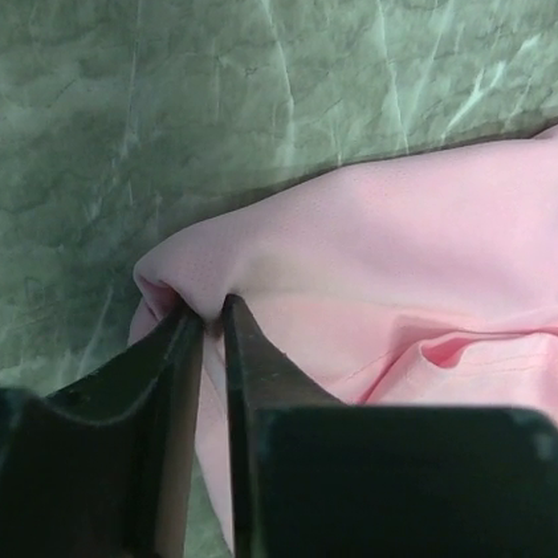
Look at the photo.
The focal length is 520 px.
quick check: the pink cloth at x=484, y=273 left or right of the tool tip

From what I can see, right.

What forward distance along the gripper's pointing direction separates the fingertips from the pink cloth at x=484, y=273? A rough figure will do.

Approximately 3 cm.

